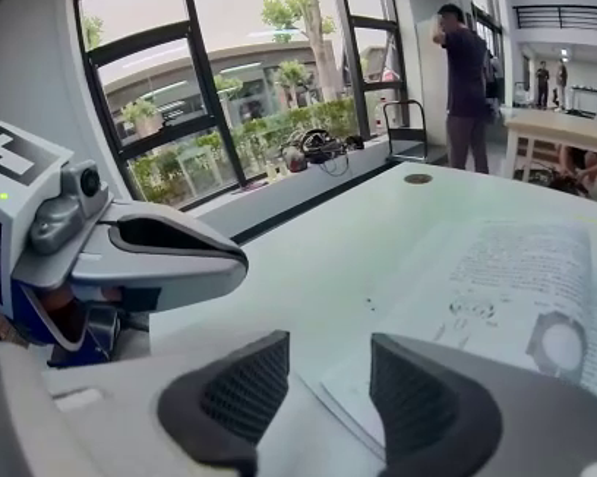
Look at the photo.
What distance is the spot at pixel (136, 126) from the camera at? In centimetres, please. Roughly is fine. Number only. 151
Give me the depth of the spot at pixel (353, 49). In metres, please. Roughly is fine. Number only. 1.95
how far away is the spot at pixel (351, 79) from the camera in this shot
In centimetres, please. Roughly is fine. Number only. 219
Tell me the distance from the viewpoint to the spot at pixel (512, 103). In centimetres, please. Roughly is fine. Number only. 438
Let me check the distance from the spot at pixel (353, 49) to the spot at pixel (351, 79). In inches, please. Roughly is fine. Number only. 14
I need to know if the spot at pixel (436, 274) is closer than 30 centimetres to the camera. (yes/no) Yes
